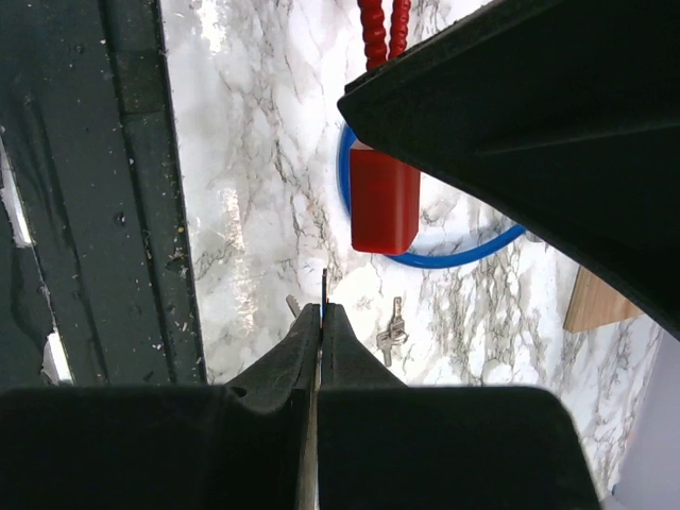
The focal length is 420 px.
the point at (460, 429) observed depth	1.2 in
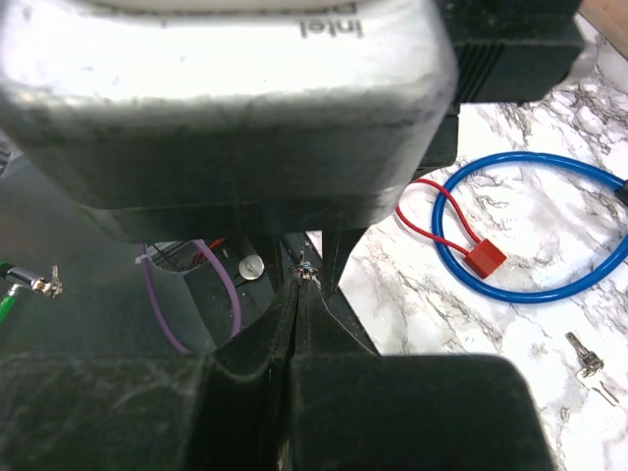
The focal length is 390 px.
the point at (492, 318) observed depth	16.0 in
